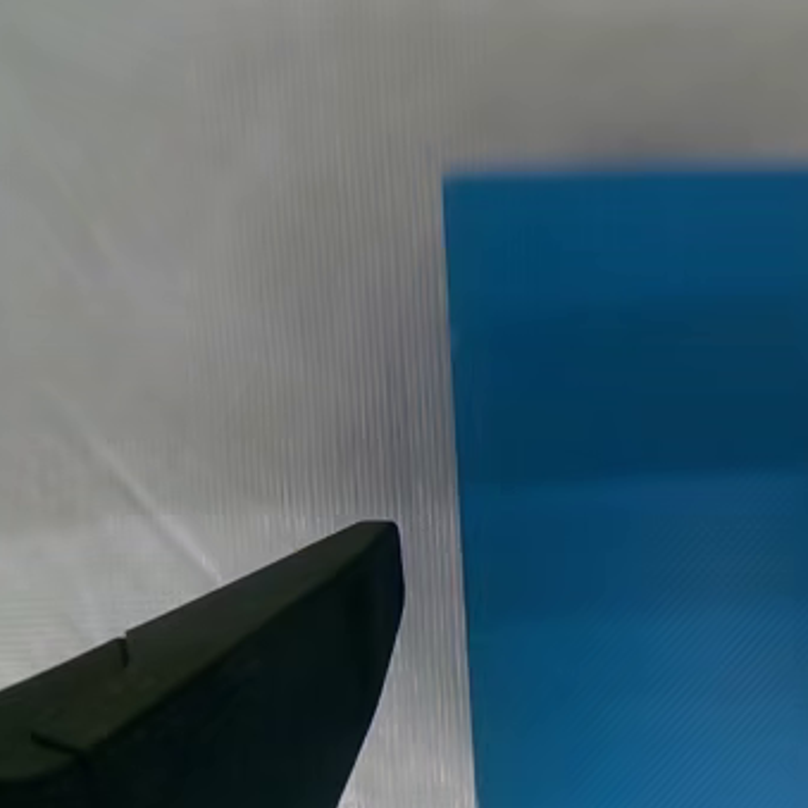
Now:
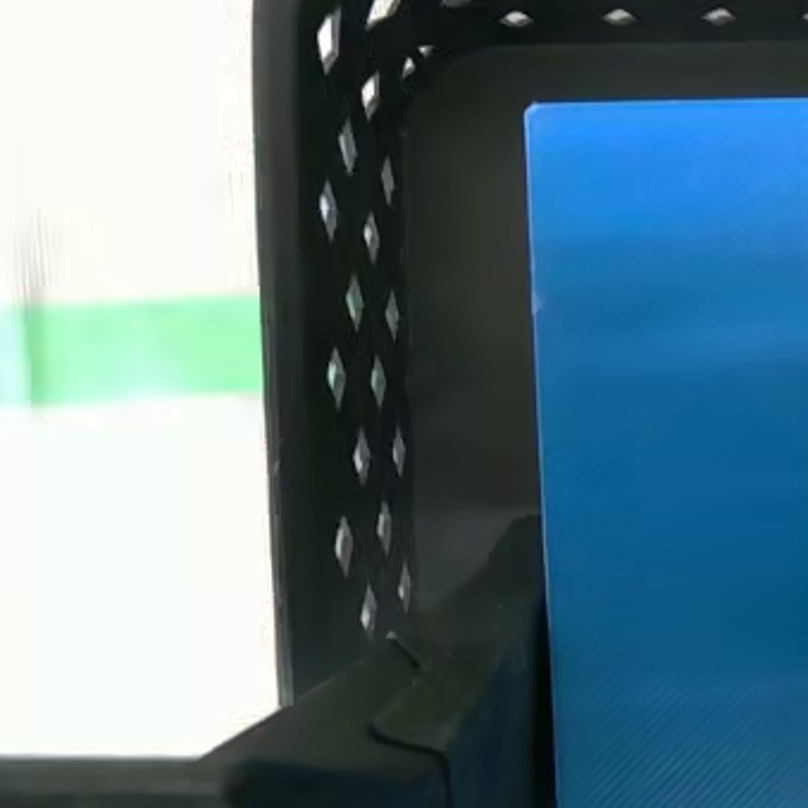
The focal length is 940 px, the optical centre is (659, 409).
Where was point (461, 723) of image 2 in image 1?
on the gripper
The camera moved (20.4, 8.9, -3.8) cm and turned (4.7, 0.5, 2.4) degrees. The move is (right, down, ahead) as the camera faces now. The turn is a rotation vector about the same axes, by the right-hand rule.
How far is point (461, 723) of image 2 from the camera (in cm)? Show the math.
Same point in image 1: it moves with the camera, so can't triangulate
Estimated depth ≈ 6.1 cm
